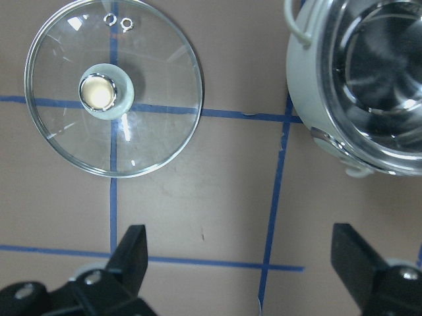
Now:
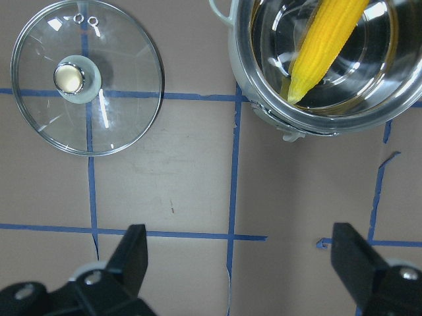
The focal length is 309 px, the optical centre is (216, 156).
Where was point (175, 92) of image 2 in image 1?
[216, 109]
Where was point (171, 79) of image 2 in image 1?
[211, 94]
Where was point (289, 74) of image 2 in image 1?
[356, 98]
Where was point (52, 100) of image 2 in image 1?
[70, 109]
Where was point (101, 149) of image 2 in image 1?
[126, 170]
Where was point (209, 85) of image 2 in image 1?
[255, 102]
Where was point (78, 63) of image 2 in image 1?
[108, 74]
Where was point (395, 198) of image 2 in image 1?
out of view
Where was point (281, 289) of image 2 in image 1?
out of view
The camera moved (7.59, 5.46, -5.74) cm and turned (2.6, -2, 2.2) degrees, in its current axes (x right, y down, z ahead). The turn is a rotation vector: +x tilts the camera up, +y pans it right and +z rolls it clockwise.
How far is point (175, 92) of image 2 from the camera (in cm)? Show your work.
Match in image 1: (216, 109)
Lens distortion: small
Corrected for the turn = (216, 109) rotated by (-2.6, 2, -2.2) degrees = (225, 123)
Parallax in x = 225 - 175 = 50 px
Pixels from centre = 225 - 216 = 9 px
Depth = (focal length × move right - pixels from centre × move ahead) / parallax = (309 × 7.59 - 9 × (-5.74)) / 50 = (2345.31 - (-51.66)) / 50 = 2396.97 / 50 = 47.9 cm
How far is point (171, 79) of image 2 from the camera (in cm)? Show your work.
Match in image 1: (211, 94)
Lens distortion: small
Corrected for the turn = (211, 94) rotated by (-2.6, 2, -2.2) degrees = (220, 108)
Parallax in x = 220 - 171 = 49 px
Pixels from centre = 220 - 216 = 4 px
Depth = (focal length × move right - pixels from centre × move ahead) / parallax = (309 × 7.59 - 4 × (-5.74)) / 49 = (2345.31 - (-22.96)) / 49 = 2368.27 / 49 = 48.3 cm
